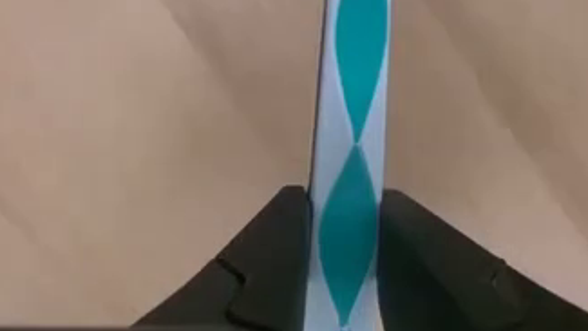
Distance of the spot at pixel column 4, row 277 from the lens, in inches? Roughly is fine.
Estimated at 6 inches.
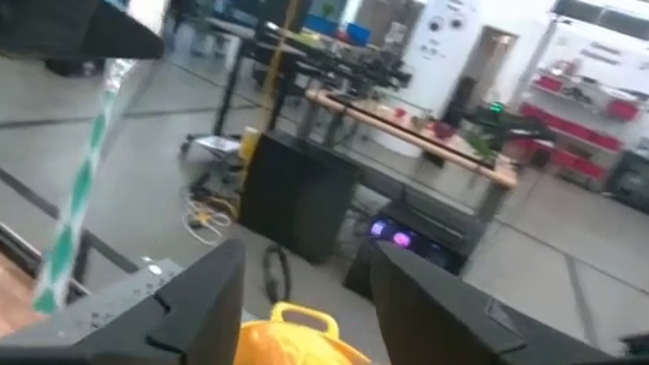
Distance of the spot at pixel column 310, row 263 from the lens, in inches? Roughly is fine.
Estimated at 105 inches.
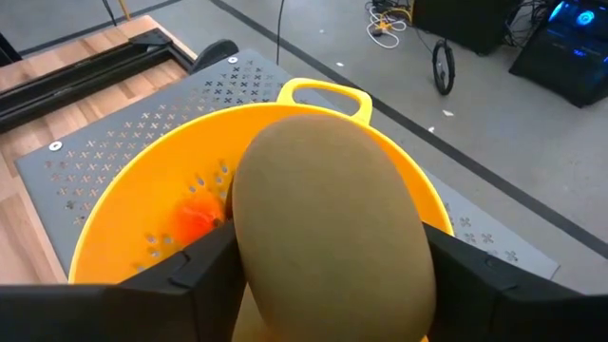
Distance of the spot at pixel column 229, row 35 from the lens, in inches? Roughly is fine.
Estimated at 88 inches.
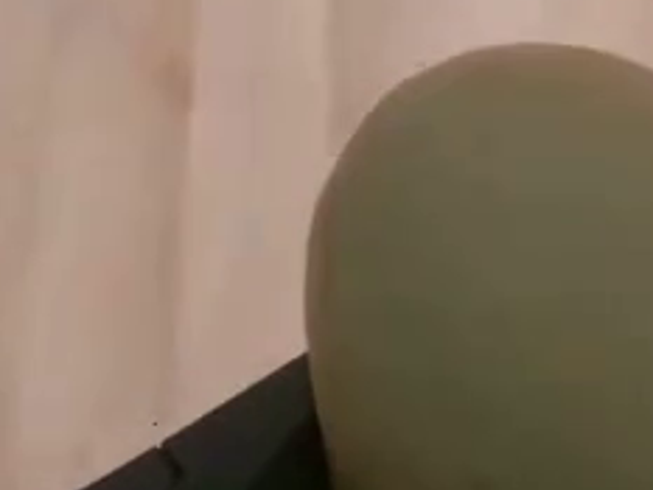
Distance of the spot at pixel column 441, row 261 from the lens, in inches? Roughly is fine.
Estimated at 3 inches.
